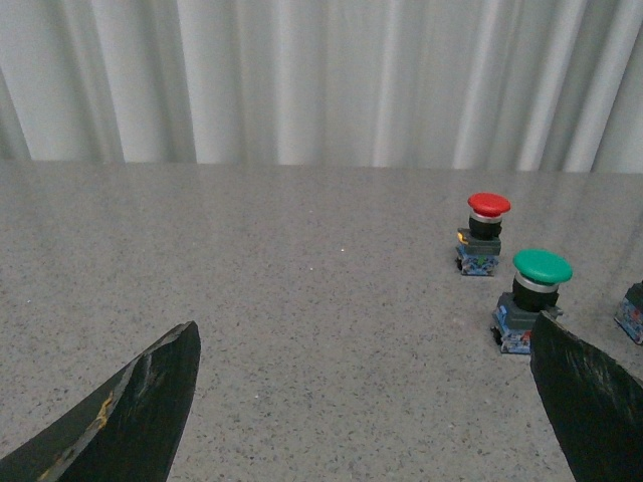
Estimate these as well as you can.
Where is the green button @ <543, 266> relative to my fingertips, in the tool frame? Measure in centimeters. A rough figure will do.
15 centimeters to the right, 9 centimeters down, 16 centimeters forward.
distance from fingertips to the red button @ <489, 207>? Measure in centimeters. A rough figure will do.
About 30 centimeters.
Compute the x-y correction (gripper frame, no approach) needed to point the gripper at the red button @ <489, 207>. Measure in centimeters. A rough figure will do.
14 centimeters to the right, 8 centimeters down.
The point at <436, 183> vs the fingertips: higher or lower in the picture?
Higher.
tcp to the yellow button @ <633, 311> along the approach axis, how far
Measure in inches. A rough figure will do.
About 7 inches.
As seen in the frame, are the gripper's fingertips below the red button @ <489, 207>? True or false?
True.
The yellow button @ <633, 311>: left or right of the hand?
Right.
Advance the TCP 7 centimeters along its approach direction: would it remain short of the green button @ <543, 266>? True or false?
True.
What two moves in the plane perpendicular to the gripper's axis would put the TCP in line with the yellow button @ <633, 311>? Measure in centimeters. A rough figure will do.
25 centimeters to the right, 14 centimeters down.
